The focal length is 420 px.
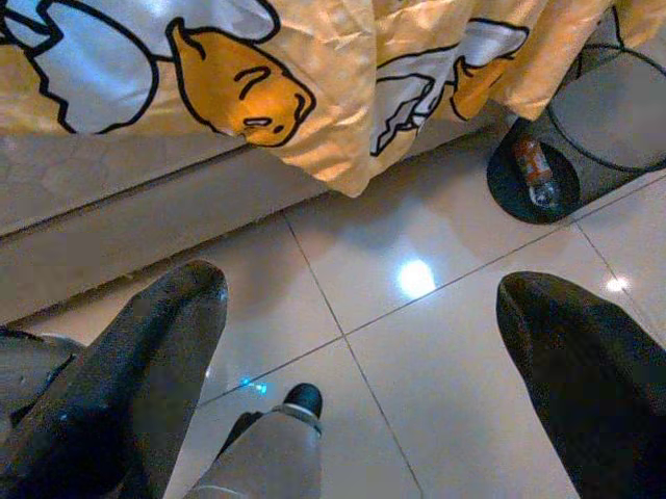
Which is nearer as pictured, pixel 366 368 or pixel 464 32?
pixel 464 32

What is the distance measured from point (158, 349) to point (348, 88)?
35.6cm

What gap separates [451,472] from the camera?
0.68 metres

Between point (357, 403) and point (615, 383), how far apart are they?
0.69 meters

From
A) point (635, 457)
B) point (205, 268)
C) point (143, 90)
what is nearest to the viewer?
point (635, 457)

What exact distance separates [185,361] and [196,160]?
1.533 ft

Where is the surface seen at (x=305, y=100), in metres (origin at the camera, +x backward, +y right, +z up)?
(-0.393, -0.025, 0.137)

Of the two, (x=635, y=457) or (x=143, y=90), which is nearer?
(x=635, y=457)

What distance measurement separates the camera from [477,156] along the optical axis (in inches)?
34.53

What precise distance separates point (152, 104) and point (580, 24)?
512 mm

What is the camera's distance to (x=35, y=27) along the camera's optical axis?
0.29 meters

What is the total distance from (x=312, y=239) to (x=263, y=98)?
16.32 inches

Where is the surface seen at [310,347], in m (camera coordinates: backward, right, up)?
(-0.742, -0.037, -0.175)

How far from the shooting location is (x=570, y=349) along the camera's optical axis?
0.246 ft

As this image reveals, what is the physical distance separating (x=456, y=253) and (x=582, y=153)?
26.9cm

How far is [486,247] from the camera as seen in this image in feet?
2.69

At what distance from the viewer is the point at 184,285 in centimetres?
8.3

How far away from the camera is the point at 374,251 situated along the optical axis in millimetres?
797

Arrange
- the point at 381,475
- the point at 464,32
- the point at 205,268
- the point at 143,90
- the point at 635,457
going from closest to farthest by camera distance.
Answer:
the point at 635,457 → the point at 205,268 → the point at 143,90 → the point at 464,32 → the point at 381,475

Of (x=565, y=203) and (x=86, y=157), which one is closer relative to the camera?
(x=86, y=157)

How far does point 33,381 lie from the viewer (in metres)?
0.34

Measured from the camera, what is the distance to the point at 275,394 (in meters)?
0.71

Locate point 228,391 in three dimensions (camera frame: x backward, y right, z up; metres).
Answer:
(-0.712, -0.174, -0.242)
